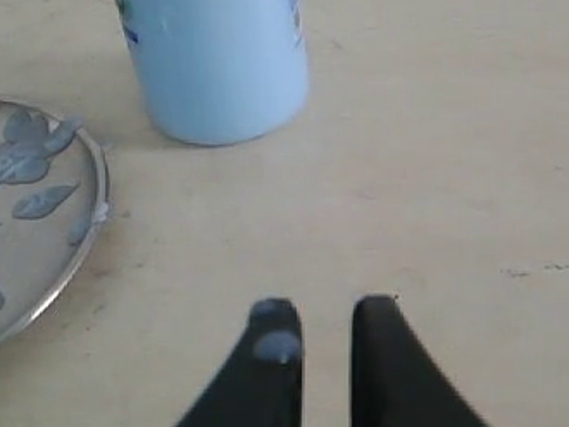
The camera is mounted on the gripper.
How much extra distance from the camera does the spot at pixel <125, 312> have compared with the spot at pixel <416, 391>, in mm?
269 mm
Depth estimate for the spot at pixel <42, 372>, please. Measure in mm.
343 mm
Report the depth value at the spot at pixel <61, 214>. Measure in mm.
407 mm
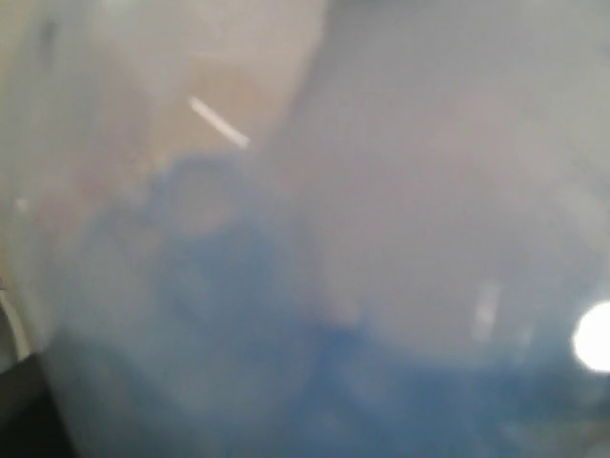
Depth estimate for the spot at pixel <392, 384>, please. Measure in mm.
179 mm
